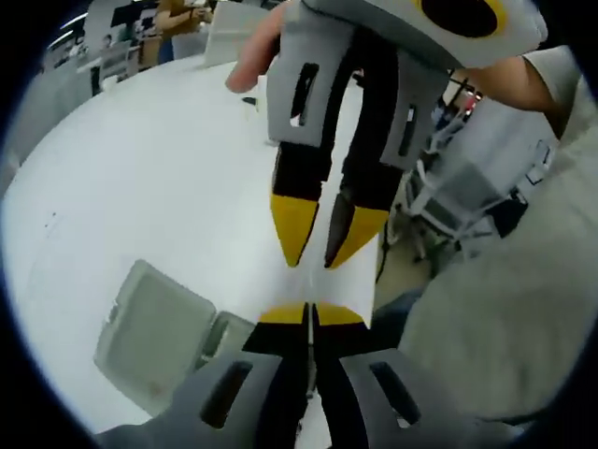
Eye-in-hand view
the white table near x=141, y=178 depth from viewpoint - 10.0 inches
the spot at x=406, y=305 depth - 12.9 inches
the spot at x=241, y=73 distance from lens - 2.7 inches
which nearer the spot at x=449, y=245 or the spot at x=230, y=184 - the spot at x=230, y=184
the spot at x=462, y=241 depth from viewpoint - 45.6 inches
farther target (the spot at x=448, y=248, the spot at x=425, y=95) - the spot at x=448, y=248
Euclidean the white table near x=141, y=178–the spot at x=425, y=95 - 15.5 inches
